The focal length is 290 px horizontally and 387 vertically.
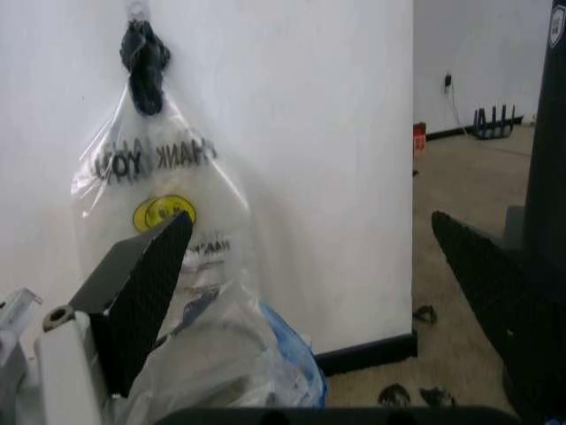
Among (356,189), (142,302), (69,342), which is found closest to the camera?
(69,342)

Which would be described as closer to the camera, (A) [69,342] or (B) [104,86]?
(A) [69,342]

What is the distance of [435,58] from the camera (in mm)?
2592

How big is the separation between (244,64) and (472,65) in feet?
9.498

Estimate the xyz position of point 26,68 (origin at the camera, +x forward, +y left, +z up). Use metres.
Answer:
(0.509, 0.456, 0.198)

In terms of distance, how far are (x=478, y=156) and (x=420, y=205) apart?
996mm

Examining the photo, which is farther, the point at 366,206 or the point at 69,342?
the point at 366,206

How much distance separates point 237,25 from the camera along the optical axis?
0.523m

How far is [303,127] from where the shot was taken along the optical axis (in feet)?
1.882

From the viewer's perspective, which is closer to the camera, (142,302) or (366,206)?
(142,302)

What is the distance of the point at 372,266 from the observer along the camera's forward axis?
0.654 meters

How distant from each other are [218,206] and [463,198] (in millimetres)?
1465

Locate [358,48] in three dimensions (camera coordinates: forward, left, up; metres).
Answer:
(0.551, -0.151, 0.242)

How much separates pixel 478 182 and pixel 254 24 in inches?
66.15

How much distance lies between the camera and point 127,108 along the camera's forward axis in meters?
0.510

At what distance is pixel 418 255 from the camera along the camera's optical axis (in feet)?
3.617

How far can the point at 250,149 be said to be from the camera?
0.573 m

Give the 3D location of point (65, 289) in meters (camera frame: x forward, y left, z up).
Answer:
(0.598, 0.453, -0.116)

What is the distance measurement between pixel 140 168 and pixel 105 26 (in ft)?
0.642

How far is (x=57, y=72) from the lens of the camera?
20.23 inches

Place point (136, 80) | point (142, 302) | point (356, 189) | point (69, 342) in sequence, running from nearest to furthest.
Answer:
1. point (69, 342)
2. point (142, 302)
3. point (136, 80)
4. point (356, 189)

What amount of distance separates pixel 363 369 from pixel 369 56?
536mm

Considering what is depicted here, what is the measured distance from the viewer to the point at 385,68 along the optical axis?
1.851 ft
